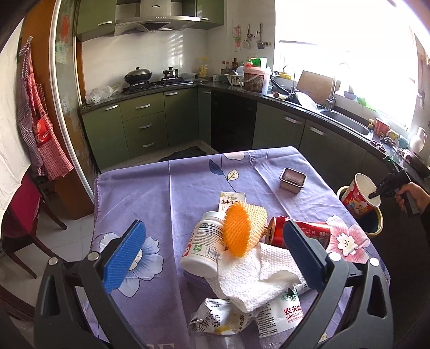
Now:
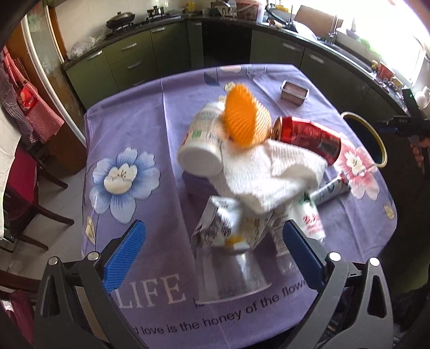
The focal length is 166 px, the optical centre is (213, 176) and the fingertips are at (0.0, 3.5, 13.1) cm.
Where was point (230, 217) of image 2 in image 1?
[220, 314]
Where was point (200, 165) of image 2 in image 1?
[199, 271]
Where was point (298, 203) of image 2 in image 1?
[281, 298]
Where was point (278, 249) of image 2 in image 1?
[261, 333]
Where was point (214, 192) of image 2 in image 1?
[210, 288]
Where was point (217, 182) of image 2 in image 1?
[213, 283]
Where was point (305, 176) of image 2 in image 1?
[289, 278]
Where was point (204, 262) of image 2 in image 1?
[197, 340]
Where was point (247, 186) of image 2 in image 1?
[237, 290]
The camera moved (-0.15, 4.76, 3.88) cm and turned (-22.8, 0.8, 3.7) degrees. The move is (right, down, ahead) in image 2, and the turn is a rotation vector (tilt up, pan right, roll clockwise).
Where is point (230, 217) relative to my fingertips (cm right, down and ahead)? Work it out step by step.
Match in image 1: (220, 314)
Lens distortion: too large to triangulate
Depth by eye ≈ 13.2 cm
Right of the camera = (x - centre x) · depth / focal length = (230 - 213) · 13.2 / 166 = 1.4 cm
Down from the camera = (y - centre y) · depth / focal length = (217 - 176) · 13.2 / 166 = 3.3 cm
From the fingertips = (right, down, depth) - fingertips = (1.4, 3.3, 13.2) - (0.0, 3.5, 13.1) = (1.4, -0.2, 0.1) cm
Would the fingertips close on that exact spot? yes
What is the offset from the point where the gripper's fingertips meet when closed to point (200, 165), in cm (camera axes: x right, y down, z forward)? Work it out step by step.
Match in image 1: (199, 271)
Lens distortion: too large to triangulate
Depth by eye ≈ 16.2 cm
Right of the camera = (x - centre x) · depth / focal length = (200 - 213) · 16.2 / 166 = -1.3 cm
Down from the camera = (y - centre y) · depth / focal length = (165 - 176) · 16.2 / 166 = -1.1 cm
From the fingertips = (right, down, depth) - fingertips = (-1.3, -1.1, 16.2) - (0.0, 3.5, 13.1) = (-1.3, -4.6, 3.1) cm
Would the fingertips close on that exact spot? no
